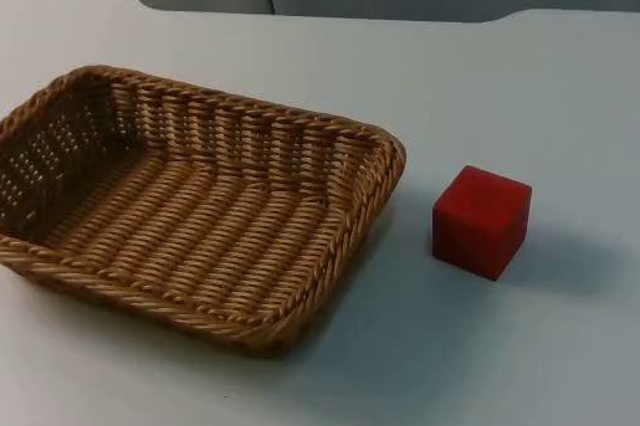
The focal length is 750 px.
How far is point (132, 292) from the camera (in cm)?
44.1
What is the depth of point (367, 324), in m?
0.50
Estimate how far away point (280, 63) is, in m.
0.71
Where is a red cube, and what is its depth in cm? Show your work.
Position in the image: (480, 221)
Endpoints: (463, 269), (495, 174)
Span in the image = √((495 - 463)² + (269 - 174)²) = 100 px
Physical span ≈ 6.6 cm
Distance from the camera = focal length · physical span / span in the image = 750 · 6.6 / 100 = 49.5 cm
